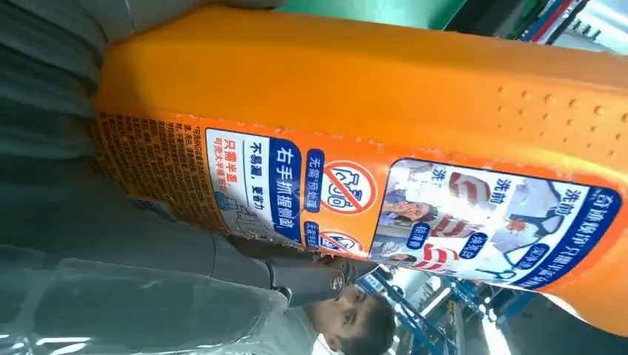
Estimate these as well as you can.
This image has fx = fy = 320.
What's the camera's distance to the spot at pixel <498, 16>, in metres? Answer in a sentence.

The camera sees the spot at pixel <498, 16> at a depth of 0.754 metres.

